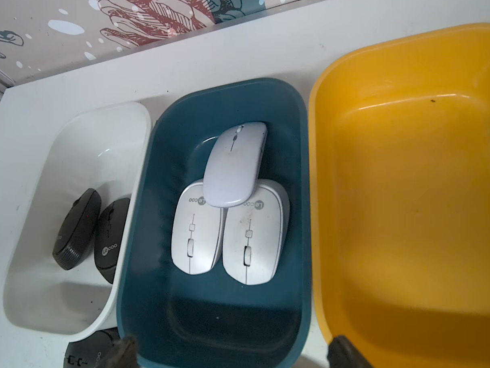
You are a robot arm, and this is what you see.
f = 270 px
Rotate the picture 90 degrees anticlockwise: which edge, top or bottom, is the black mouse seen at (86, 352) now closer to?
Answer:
Bottom
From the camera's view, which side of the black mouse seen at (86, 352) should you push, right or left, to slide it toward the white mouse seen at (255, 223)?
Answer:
Left
